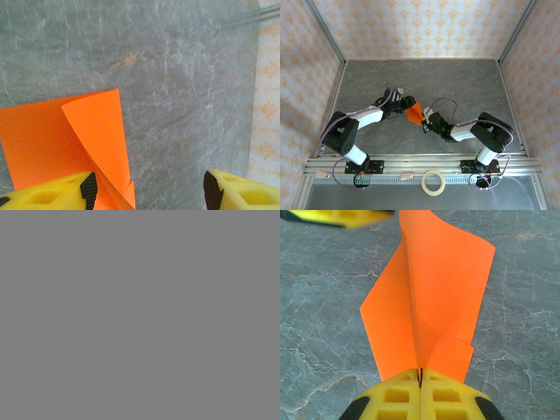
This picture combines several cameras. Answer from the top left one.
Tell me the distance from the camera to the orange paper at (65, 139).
Roughly 5.4 inches.

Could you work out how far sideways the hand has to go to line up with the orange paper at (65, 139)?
Left by 2.5 inches.

